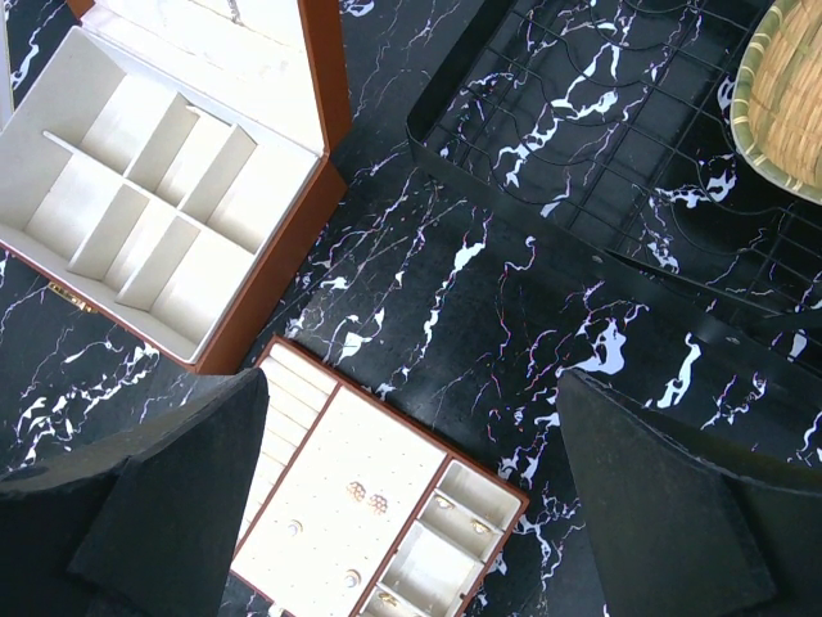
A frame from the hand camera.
How far ahead, along the approach direction, is the wooden box @ (x=373, y=521) from the gripper fingers? Answer in a sentence.
The fingertips would draw even with the wooden box @ (x=373, y=521) after a forward move of 3.2 cm.
how far do the fingers have to go forward to get to the black rack @ (x=574, y=116)
Answer in a sentence.
The black rack @ (x=574, y=116) lies ahead of the gripper tips, along the gripper axis, by 28.7 cm.
Identify whether the wooden box @ (x=373, y=521) is left or right of the gripper in the image. Answer in a sentence.
To center on the wooden box @ (x=373, y=521), the arm must translate left.
